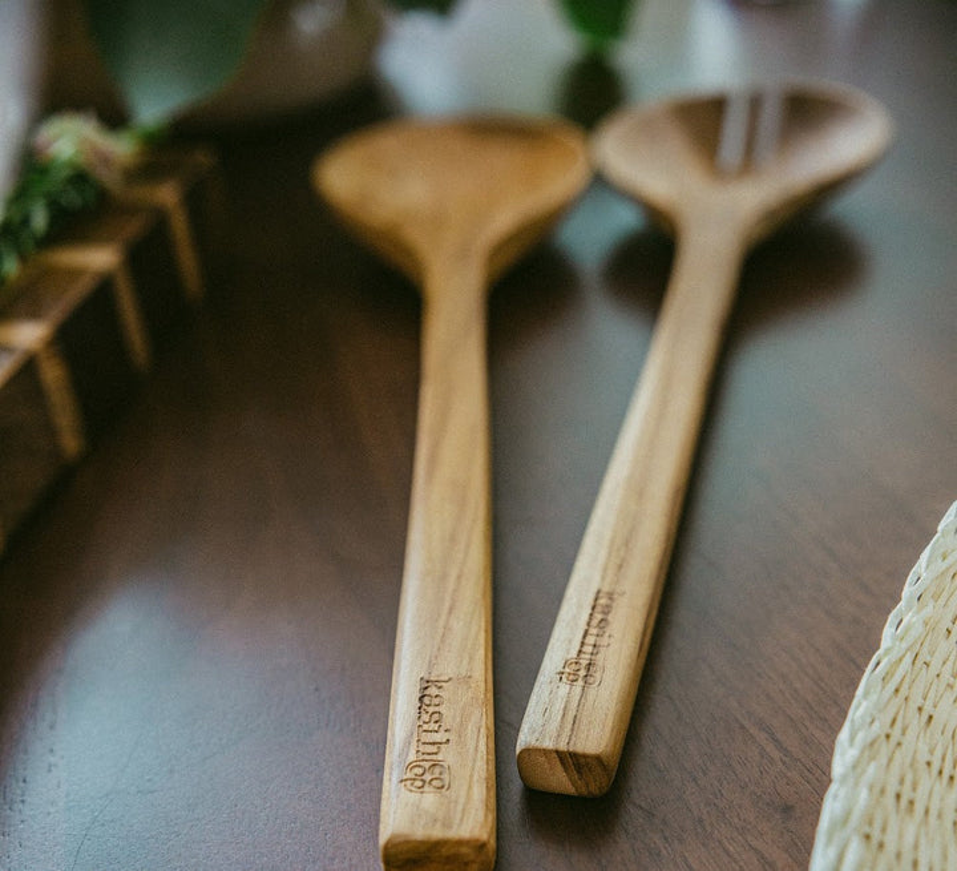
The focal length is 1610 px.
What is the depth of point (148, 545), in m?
0.360
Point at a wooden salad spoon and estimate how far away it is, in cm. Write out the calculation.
Position in the image: (666, 410)
Edge pixels: (549, 787), (762, 96)
Apparent size = sqrt((762 - 549)**2 + (787 - 96)**2) = 723 px
Real size ~ 17.2 cm
Distance from the camera = focal length * real size / apparent size = 1610 * 17.2 / 723 = 38.3 cm
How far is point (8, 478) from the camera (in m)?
0.360
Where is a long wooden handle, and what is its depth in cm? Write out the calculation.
Position in the image: (629, 533)
Edge pixels: (557, 789), (721, 226)
Apparent size = sqrt((721 - 557)**2 + (789 - 226)**2) = 586 px
Real size ~ 11.8 cm
Distance from the camera = focal length * real size / apparent size = 1610 * 11.8 / 586 = 32.4 cm
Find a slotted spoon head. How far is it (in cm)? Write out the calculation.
Position in the image: (742, 150)
Edge pixels: (598, 166), (891, 134)
Apparent size = sqrt((891 - 598)**2 + (166 - 134)**2) = 295 px
Real size ~ 8.6 cm
Distance from the camera = focal length * real size / apparent size = 1610 * 8.6 / 295 = 46.9 cm
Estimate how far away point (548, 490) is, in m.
0.364
